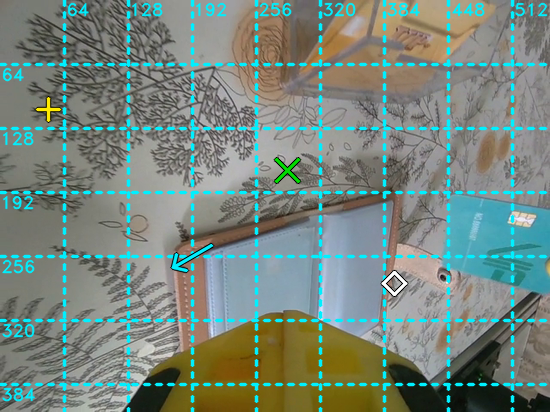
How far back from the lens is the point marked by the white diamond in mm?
266 millimeters

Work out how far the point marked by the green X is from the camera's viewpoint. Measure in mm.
168 millimeters

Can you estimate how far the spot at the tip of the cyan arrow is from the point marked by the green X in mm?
71 millimeters

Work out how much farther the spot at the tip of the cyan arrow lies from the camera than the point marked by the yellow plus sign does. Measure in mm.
40 millimeters

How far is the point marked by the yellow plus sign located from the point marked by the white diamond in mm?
249 millimeters

